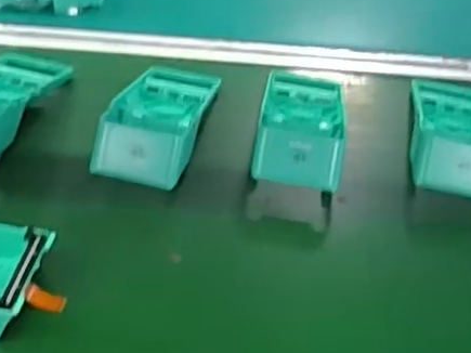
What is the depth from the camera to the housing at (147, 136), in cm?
65.1
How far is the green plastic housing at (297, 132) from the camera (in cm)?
65.7
